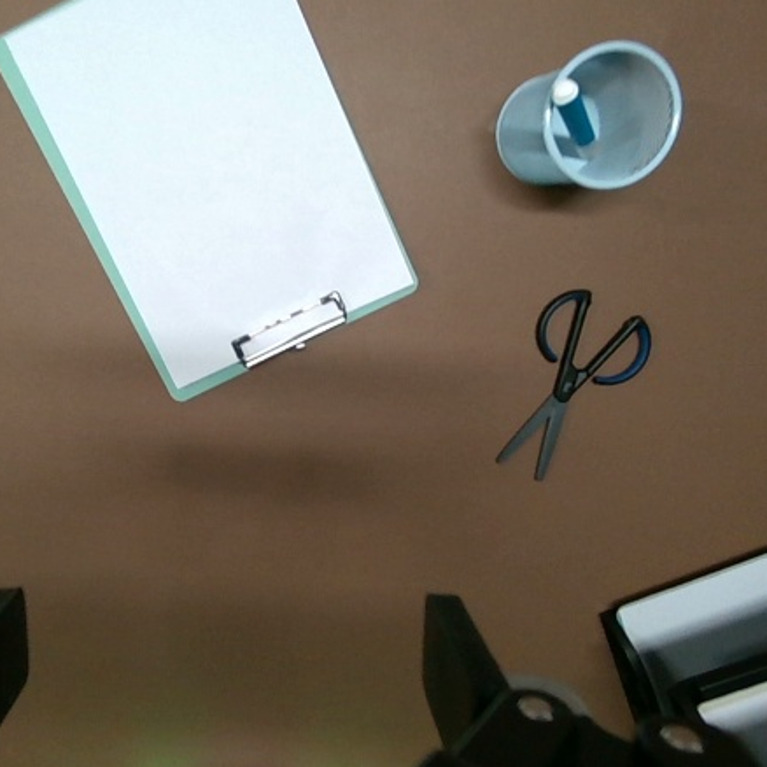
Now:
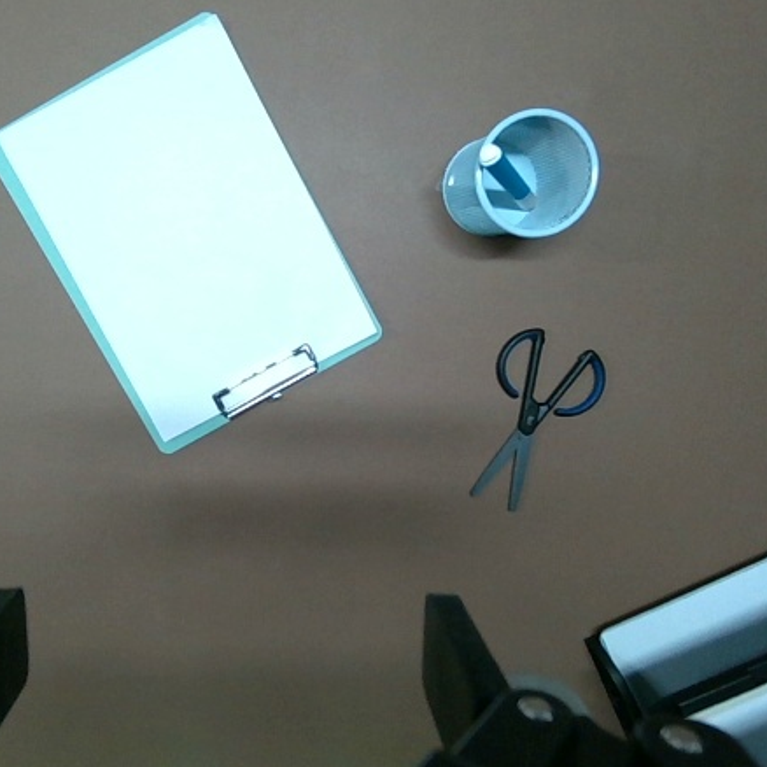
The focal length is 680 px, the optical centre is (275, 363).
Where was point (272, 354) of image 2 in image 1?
[298, 301]
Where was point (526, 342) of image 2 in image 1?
[570, 303]
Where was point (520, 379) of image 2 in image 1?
[561, 342]
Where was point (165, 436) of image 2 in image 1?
[178, 383]
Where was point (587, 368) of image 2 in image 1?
[632, 335]
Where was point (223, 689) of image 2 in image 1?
[225, 644]
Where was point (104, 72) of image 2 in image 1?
out of view
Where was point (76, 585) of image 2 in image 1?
[76, 533]
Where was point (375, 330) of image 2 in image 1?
[411, 280]
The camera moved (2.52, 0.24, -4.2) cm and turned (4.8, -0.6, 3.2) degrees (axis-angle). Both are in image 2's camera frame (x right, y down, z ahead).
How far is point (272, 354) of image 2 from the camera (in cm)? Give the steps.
Same point in image 1: (298, 301)
Lens distortion: small
Without the rotation = (298, 301) rotated by (-4.8, 0.6, -3.2) degrees = (303, 357)
Parallax in x = 303 - 272 = 31 px
Pixels from centre = 303 - 275 = 28 px
Depth = (focal length * move right - pixels from centre * move ahead) / parallax = (680 * 2.52 - 28 * (-4.2)) / 31 = (1713.6 - (-117.6)) / 31 = 1831.2 / 31 = 59.1 cm
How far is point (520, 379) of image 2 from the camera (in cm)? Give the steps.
Same point in image 1: (561, 342)
Lens distortion: small
Without the rotation = (561, 342) rotated by (-4.8, 0.6, -3.2) degrees = (569, 383)
Parallax in x = 569 - 520 = 49 px
Pixels from centre = 569 - 275 = 294 px
Depth = (focal length * move right - pixels from centre * move ahead) / parallax = (680 * 2.52 - 294 * (-4.2)) / 49 = (1713.6 - (-1234.8)) / 49 = 2948.4 / 49 = 60.2 cm
